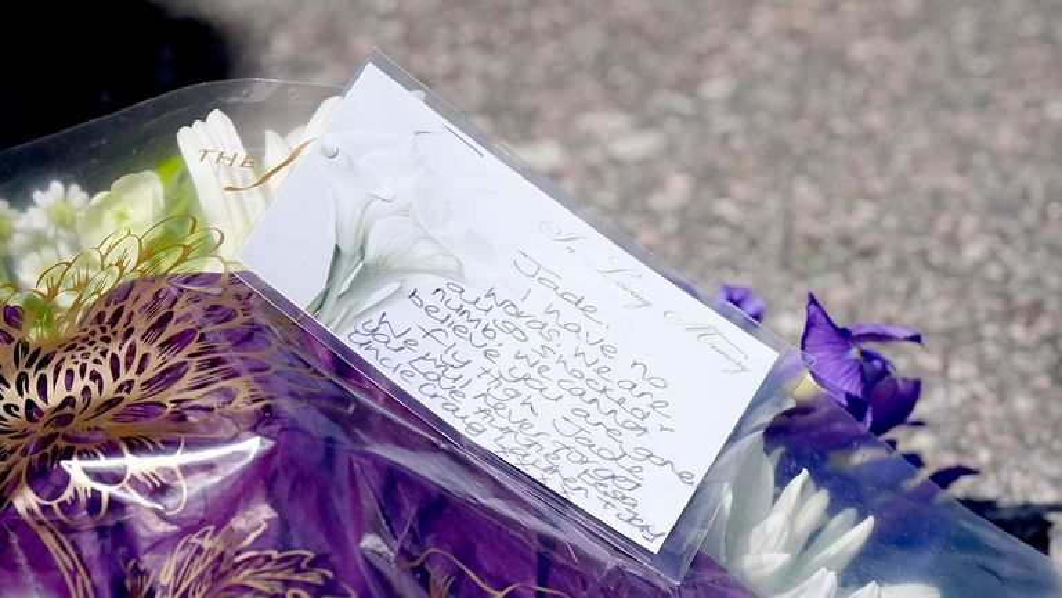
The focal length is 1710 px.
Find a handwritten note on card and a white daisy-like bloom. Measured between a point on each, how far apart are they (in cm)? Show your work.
Handwritten note on card: at (506, 310), depth ≈ 30.2 cm
White daisy-like bloom: at (238, 169), depth ≈ 31.4 cm
Gap across the image ≈ 5.6 cm
Depth gap = 31.4 - 30.2 = 1.2 cm
Distance = sqrt(gap across the image^2 + depth gap^2) = sqrt(5.6^2 + 1.2^2) = 5.7 cm
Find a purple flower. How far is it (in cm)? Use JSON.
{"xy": [860, 368], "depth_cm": 39.3}
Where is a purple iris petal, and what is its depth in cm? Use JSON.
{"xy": [831, 352], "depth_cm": 39.3}
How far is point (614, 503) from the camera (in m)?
0.295
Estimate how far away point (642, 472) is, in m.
0.298
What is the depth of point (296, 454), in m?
0.274
